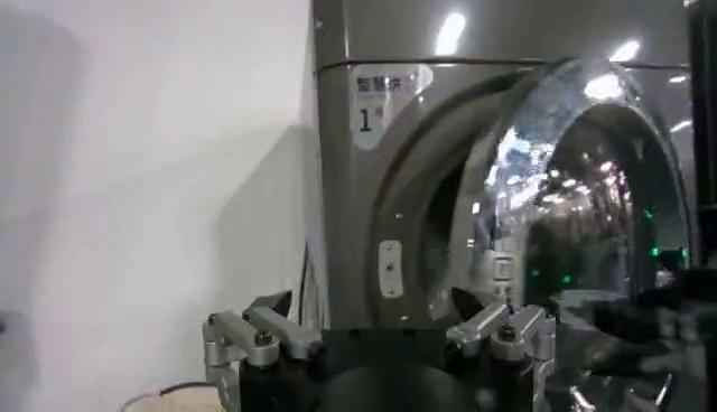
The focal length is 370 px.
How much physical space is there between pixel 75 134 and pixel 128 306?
56.1cm

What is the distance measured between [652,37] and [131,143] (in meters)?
1.35

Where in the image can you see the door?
[584, 212]

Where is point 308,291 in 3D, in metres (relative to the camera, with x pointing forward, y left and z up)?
(1.214, 0.167, -0.265)

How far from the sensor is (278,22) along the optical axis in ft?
4.25

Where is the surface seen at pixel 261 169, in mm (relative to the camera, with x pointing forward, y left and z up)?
(1252, 331, 139)

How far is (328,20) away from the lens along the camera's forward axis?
54.4 cm

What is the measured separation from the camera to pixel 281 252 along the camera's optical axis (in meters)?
1.25

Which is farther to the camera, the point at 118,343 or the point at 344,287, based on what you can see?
the point at 118,343

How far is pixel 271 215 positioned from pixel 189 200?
265mm

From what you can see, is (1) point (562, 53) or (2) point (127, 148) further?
(2) point (127, 148)

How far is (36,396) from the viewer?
1071 millimetres

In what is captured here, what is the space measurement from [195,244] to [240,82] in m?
0.57

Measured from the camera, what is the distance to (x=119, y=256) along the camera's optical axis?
1147mm

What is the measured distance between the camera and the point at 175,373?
1.16 m

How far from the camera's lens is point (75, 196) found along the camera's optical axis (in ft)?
3.73

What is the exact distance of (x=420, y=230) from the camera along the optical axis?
0.57 metres

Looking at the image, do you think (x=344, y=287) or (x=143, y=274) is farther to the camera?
(x=143, y=274)
